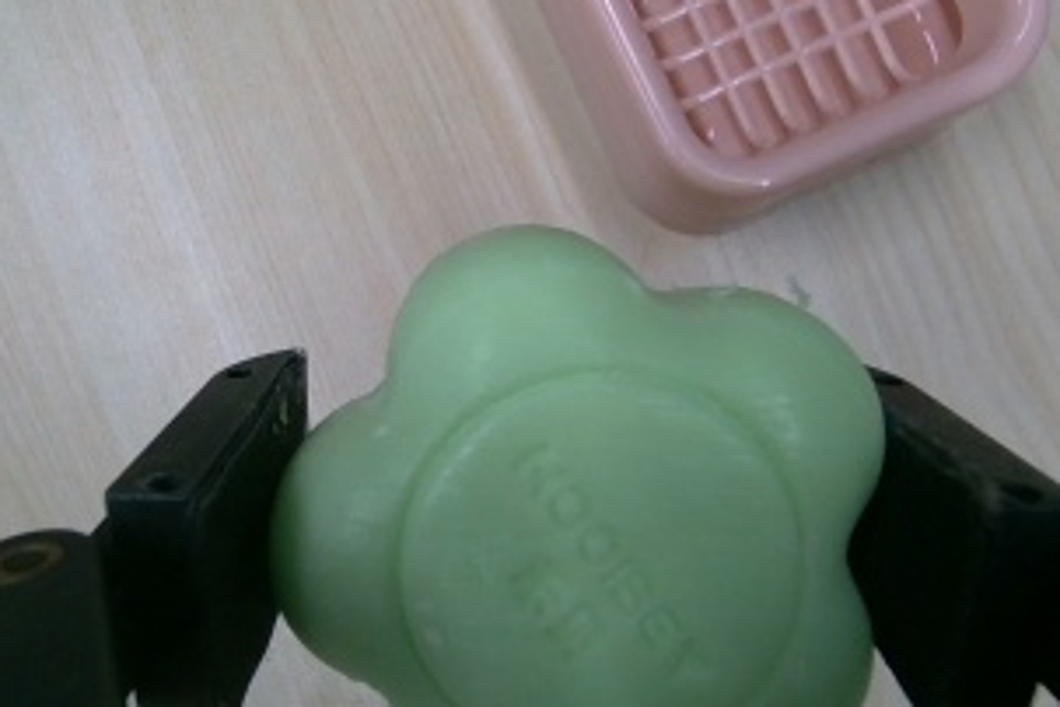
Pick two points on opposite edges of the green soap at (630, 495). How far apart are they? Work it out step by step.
Real size ≈ 5.8 cm
Endpoints: (281, 495), (869, 495)
Size in pixels = 869 − 281 = 588 px
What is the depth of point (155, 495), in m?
0.064
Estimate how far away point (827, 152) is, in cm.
15.0
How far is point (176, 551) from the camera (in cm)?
6.5
